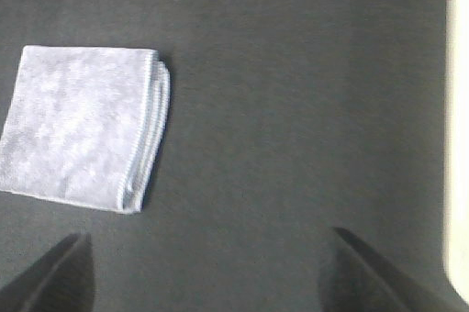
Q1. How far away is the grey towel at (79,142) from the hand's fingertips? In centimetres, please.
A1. Looks like 36.0 cm.

